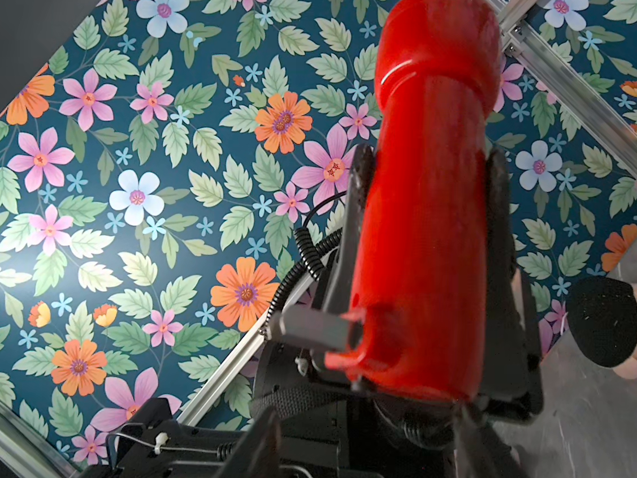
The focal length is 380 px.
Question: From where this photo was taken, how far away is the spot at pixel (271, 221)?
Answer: 65.6 centimetres

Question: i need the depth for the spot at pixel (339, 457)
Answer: 23.4 centimetres

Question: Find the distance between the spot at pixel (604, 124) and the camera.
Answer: 58.7 centimetres

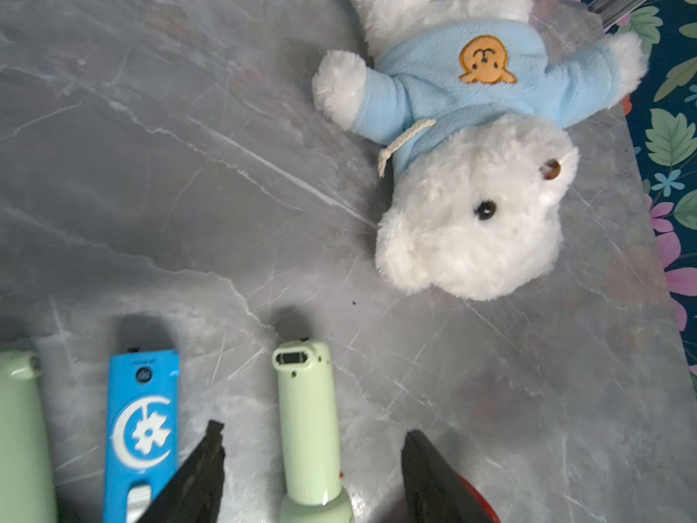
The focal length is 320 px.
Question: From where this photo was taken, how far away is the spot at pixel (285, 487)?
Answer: 20.7 centimetres

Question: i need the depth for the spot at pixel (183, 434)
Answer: 18.7 centimetres

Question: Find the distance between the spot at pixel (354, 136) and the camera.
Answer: 27.6 centimetres

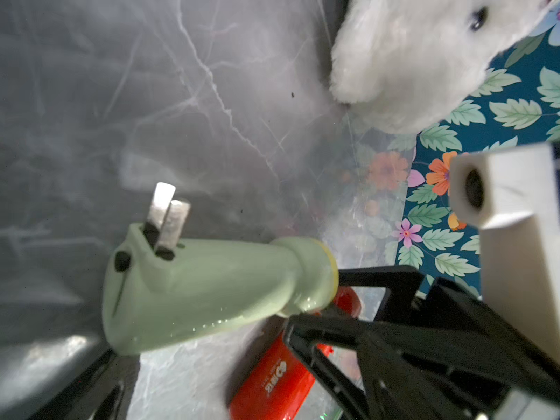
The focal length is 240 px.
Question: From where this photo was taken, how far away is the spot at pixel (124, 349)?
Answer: 6.6 centimetres

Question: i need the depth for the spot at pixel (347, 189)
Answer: 25.2 centimetres

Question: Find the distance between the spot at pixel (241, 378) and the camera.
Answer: 15.6 centimetres

